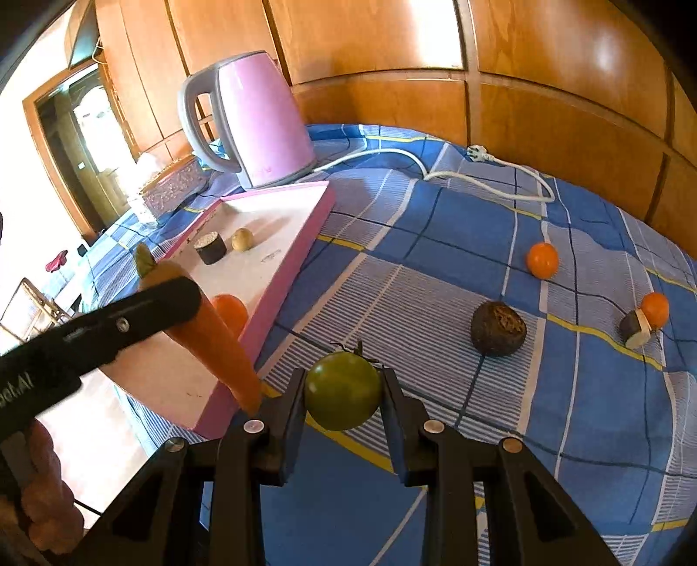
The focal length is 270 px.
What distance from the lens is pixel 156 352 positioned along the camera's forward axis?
21.3cm

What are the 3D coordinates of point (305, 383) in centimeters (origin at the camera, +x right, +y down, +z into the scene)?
(-1.5, 3.3, 10.7)

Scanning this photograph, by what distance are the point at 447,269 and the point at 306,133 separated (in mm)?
331

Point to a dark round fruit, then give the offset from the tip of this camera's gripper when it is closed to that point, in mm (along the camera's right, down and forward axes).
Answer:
[498, 330], offset (101, -19, 25)

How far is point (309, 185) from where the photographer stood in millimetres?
307

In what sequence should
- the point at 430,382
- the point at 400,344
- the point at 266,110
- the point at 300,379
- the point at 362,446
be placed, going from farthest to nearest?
the point at 266,110 → the point at 400,344 → the point at 430,382 → the point at 362,446 → the point at 300,379

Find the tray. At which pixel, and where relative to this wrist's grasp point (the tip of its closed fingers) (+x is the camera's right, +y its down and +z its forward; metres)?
(301, 257), offset (-0.039, -0.079, 0.115)

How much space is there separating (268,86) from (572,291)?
1.501 ft

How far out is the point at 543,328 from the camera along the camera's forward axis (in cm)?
16.7

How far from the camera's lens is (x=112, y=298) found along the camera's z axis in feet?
1.028

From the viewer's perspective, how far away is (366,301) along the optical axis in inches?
8.34

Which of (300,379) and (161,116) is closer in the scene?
(300,379)

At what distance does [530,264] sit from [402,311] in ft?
0.432

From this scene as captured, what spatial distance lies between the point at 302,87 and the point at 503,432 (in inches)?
25.62

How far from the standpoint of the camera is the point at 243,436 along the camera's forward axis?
0.070 meters

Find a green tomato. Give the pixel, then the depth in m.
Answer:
(343, 396), 0.097 m

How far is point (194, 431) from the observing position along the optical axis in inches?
4.97

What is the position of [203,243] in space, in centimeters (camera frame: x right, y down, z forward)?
(-16.0, -7.0, 27.5)

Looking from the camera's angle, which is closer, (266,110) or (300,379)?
(300,379)

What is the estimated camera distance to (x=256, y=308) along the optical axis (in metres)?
0.181
